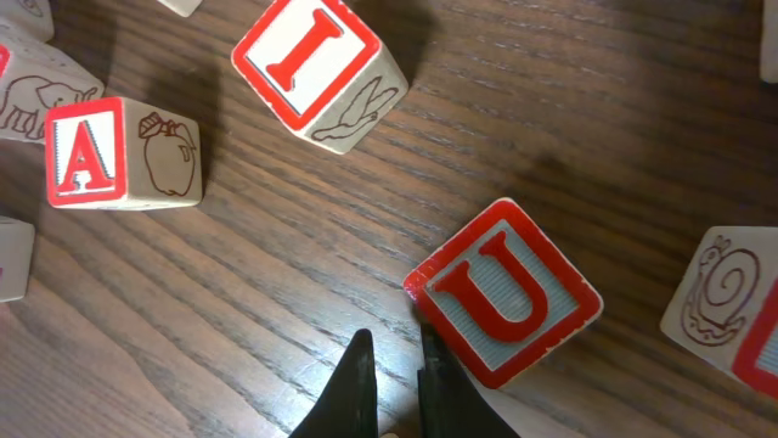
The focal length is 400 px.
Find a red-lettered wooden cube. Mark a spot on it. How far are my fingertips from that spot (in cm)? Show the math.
Where the fingertips would meet: at (384, 361), depth ~ 9.5 cm
Red-lettered wooden cube: at (311, 59), depth ~ 9.3 cm
Forward = object depth - fingertip depth = 9.3 - 9.5 = -0.2 cm
Right of the fingertips ~ -1.7 cm
Down from the fingertips ~ -7.2 cm
Distance = sqrt(forward**2 + right**2 + down**2) = sqrt((-0.2)**2 + (-1.7)**2 + (-7.2)**2) = 7.4 cm
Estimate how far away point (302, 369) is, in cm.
12.5
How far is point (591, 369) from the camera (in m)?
0.10
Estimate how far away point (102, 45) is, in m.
0.15
